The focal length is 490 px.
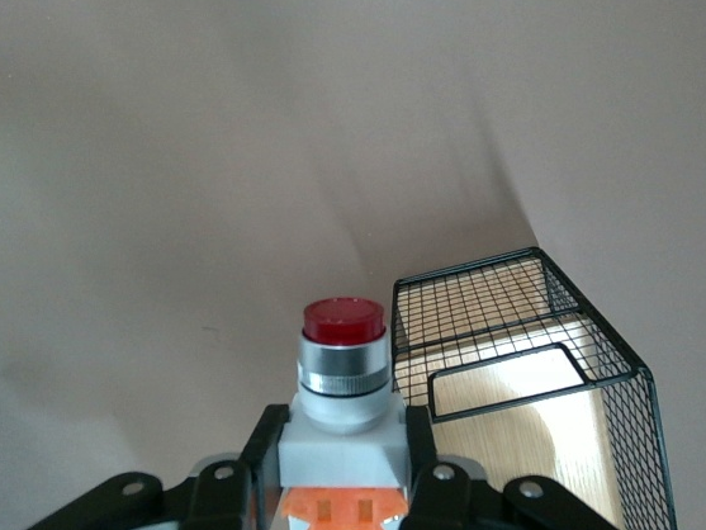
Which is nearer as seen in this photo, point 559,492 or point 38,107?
point 559,492

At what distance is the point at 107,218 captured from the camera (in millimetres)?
546

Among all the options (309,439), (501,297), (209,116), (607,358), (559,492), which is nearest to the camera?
(559,492)

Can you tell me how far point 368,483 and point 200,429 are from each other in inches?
21.14

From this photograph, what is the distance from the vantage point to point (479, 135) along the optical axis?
47.5cm

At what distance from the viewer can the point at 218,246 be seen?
54.1cm

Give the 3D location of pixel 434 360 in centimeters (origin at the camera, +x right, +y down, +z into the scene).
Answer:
(6.1, 7.1, 36.3)

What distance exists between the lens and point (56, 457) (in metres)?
0.658

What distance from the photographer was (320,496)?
141 millimetres

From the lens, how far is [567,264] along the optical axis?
50.4 centimetres

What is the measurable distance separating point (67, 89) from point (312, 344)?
0.505 m

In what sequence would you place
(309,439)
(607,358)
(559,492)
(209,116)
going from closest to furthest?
(559,492) → (309,439) → (607,358) → (209,116)

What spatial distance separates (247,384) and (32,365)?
0.270 metres

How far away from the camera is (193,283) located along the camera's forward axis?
1.832 feet

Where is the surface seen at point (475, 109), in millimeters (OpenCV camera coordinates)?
(119, -150, 468)

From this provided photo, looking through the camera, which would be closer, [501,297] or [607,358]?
[607,358]

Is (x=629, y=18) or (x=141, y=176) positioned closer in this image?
(x=629, y=18)

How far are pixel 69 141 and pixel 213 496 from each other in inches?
20.67

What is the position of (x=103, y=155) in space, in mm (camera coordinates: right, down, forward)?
(-261, -115, 525)

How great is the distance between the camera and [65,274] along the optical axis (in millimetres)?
573

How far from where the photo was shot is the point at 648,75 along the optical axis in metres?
0.441

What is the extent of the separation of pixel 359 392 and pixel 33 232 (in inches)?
22.05

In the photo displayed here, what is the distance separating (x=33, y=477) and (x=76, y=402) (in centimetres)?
14.6
